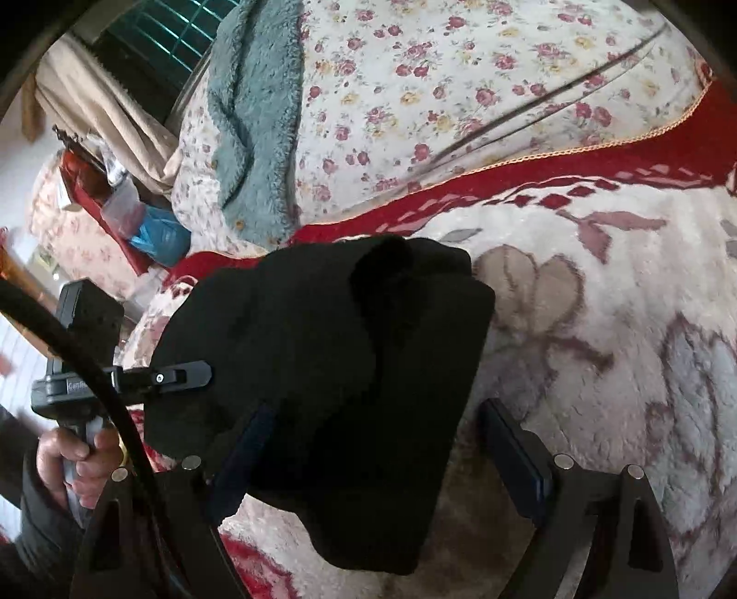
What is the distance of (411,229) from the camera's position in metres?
0.265

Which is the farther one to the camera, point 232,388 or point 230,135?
point 230,135

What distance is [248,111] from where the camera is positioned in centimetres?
39.6

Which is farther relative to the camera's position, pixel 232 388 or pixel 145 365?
pixel 145 365

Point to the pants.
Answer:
[350, 360]

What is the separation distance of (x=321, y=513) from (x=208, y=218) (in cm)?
77.9

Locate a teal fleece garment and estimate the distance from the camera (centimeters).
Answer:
[249,115], 40.3 centimeters

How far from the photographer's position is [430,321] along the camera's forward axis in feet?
0.371

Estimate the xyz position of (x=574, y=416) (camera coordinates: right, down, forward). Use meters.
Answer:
(0.081, 0.036, 0.088)

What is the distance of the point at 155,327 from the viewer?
0.532 metres

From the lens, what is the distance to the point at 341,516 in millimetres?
100

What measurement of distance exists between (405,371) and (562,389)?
6.8 cm

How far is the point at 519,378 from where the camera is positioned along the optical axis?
112mm

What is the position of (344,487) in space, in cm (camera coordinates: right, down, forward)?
(-1.1, 6.6, 10.3)

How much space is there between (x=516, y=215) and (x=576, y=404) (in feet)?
0.498

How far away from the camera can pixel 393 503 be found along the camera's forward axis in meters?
0.097

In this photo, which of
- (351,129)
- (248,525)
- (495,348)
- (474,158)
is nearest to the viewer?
(495,348)

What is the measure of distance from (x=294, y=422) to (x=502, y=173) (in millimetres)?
308

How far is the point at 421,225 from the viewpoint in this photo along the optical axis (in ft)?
0.851
